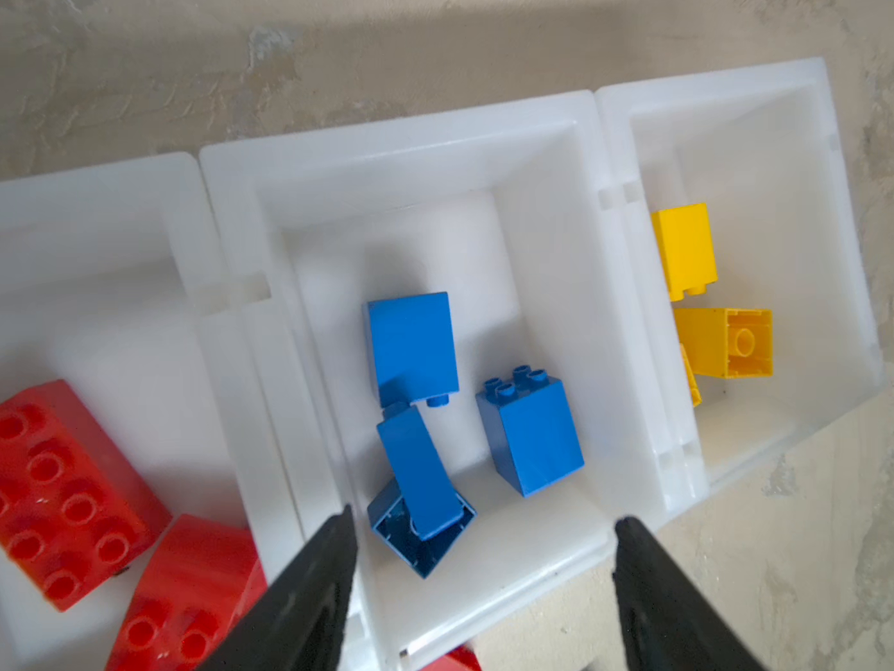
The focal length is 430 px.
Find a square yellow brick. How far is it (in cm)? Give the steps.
Position in the image: (681, 225)
Opposite edges: (677, 208), (697, 294)
Size in the image = √((697 − 677)² + (294 − 208)²) = 88 px
Physical size ≈ 4.3 cm
Distance from the camera = focal length × physical size ÷ size in the image = 430 × 4.3 ÷ 88 = 21.0 cm
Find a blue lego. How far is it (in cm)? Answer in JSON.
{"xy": [523, 407], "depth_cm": 18.3}
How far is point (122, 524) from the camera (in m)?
0.148
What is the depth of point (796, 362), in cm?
22.2
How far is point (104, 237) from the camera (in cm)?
11.9
